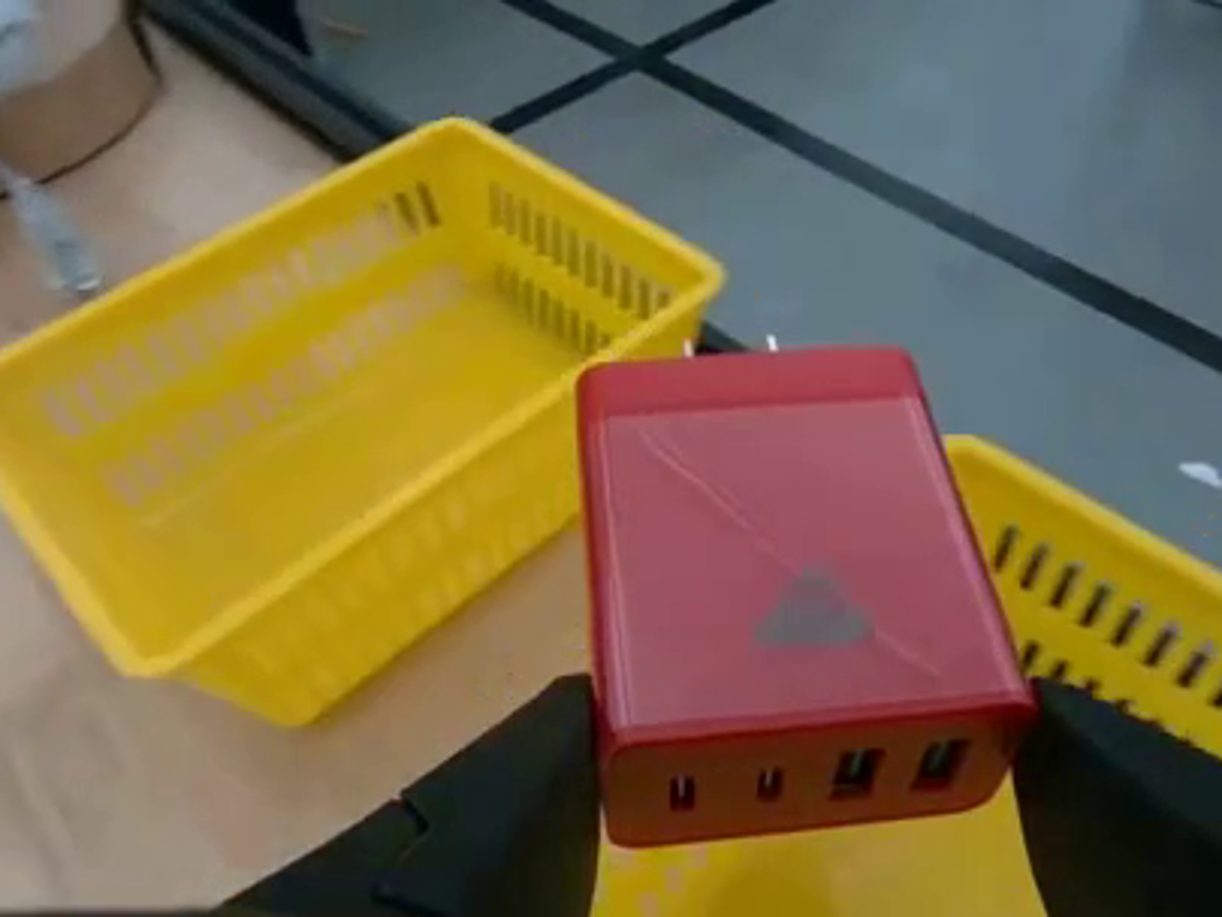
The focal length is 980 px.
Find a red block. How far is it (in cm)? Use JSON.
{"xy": [816, 704], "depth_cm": 9.9}
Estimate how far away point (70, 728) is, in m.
0.233
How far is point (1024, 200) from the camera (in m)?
1.760
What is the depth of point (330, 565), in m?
0.191
